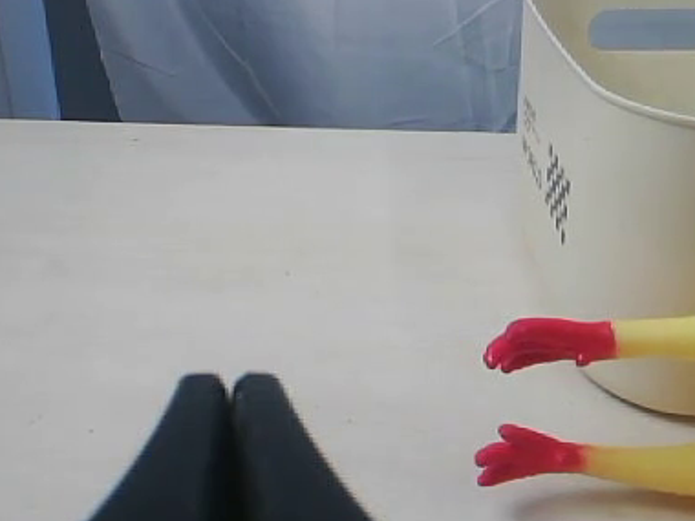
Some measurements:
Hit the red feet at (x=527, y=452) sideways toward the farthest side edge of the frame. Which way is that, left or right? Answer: Left.
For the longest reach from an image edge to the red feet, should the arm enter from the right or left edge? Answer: Left.
